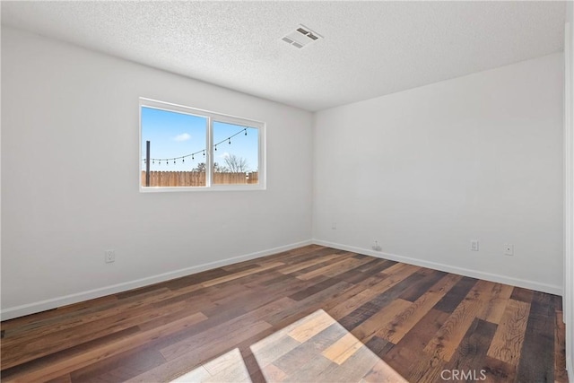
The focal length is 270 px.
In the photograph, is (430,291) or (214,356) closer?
(214,356)

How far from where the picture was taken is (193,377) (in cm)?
159

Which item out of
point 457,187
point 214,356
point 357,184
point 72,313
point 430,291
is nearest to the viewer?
point 214,356

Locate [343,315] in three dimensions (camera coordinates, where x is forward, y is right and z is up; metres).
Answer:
(2.35, 0.48, -1.06)

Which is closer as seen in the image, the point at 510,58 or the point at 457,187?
the point at 510,58

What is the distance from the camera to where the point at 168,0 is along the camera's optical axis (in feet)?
6.38

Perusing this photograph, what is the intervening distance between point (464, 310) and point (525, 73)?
8.39 feet

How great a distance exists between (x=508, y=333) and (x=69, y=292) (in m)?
3.72

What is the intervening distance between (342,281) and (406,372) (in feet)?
5.05

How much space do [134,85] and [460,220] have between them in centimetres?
409

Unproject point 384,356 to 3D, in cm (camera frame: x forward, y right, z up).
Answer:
(178, 63, -107)

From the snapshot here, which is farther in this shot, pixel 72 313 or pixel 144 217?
pixel 144 217

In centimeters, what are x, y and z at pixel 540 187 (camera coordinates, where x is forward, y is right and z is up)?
(285, 264, 5)

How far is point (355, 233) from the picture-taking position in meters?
4.46

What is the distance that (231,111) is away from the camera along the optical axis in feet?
12.6

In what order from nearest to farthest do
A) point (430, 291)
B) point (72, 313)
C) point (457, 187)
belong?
point (72, 313) < point (430, 291) < point (457, 187)

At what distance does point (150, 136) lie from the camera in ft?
10.4

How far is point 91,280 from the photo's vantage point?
2.67 metres

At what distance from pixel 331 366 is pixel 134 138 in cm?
283

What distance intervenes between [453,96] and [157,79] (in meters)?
3.55

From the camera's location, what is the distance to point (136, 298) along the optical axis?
2.69 m

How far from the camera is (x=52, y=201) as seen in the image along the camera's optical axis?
8.10ft

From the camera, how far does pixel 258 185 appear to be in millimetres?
4320
